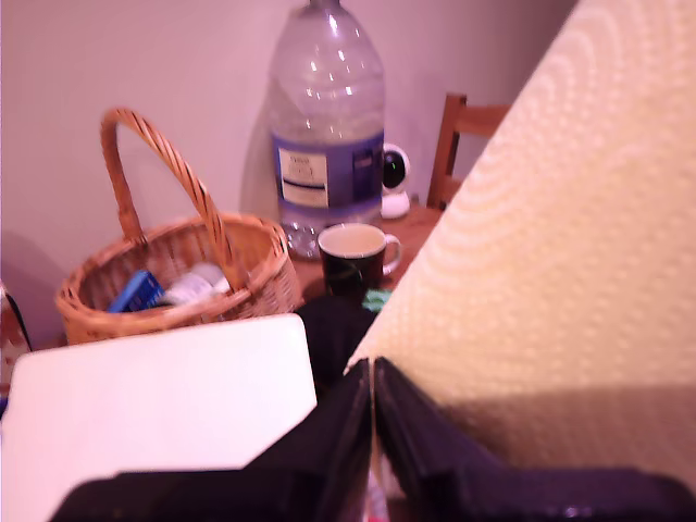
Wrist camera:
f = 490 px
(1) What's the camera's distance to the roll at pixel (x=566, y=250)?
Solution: Roughly 106 millimetres.
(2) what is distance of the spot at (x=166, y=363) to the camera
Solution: Roughly 377 millimetres.
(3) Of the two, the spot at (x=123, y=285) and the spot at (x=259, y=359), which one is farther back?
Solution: The spot at (x=123, y=285).
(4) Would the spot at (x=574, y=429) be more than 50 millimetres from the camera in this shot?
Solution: Yep.
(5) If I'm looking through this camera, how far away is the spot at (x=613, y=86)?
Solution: Roughly 99 millimetres.
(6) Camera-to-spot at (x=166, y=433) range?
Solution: Roughly 344 millimetres.
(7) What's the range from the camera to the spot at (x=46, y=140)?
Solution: Roughly 501 millimetres.
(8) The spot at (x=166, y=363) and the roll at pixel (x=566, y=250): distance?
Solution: Roughly 339 millimetres.
